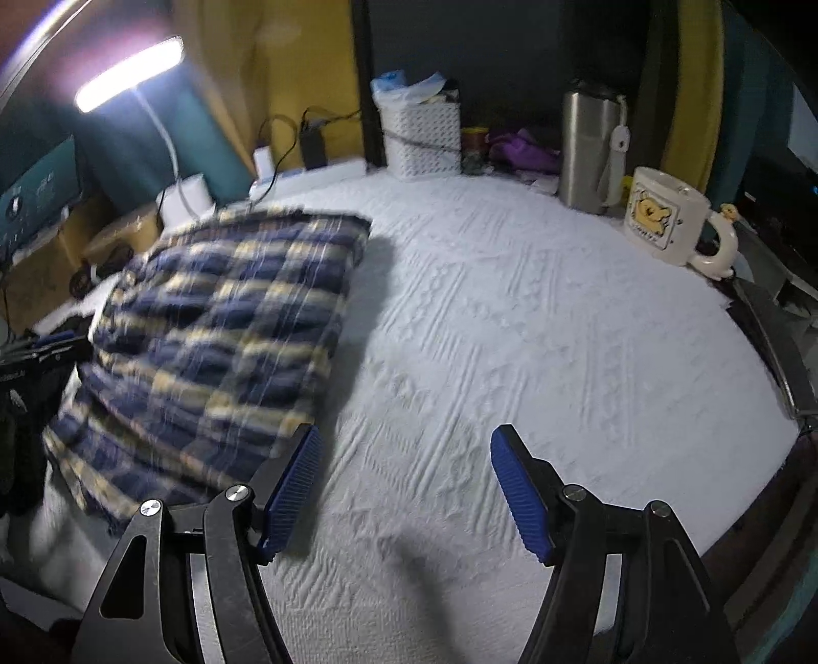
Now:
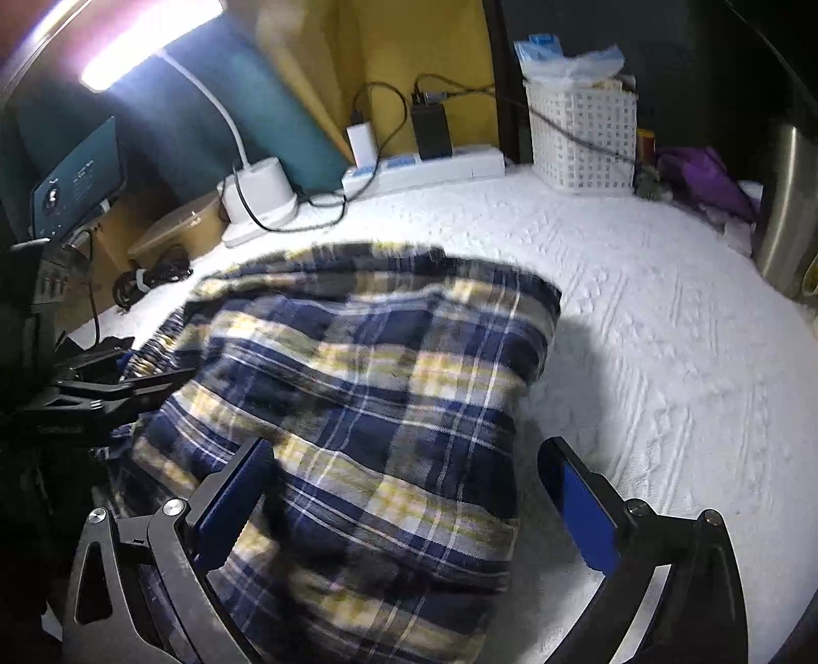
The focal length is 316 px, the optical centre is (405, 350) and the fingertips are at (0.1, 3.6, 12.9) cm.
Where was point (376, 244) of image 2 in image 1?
[270, 210]
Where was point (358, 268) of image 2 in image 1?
[260, 220]
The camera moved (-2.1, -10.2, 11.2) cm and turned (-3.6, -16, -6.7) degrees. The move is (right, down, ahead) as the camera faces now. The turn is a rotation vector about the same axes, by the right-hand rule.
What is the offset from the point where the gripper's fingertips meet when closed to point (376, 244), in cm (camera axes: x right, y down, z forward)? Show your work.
Same point in image 1: (270, 210)
Lens distortion: too large to triangulate
Estimated depth ≈ 15.1 cm
Right of the camera ≈ -1.5 cm
Down from the camera ≈ -5.3 cm
From the fingertips = (right, down, depth) - fingertips = (-1.5, -5.3, 15.1) - (0.1, 3.6, 12.9) = (-1.6, -8.9, 2.2) cm
If I closed now, would that point be between the fingertips? no
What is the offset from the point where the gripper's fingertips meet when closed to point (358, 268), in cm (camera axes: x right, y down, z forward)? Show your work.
Same point in image 1: (260, 220)
Lens distortion: too large to triangulate
Estimated depth ≈ 14.6 cm
Right of the camera ≈ -2.3 cm
Down from the camera ≈ -3.9 cm
From the fingertips = (right, down, depth) - fingertips = (-2.3, -3.9, 14.6) - (0.1, 3.6, 12.9) = (-2.4, -7.5, 1.7) cm
If I closed now, would that point be between the fingertips? no
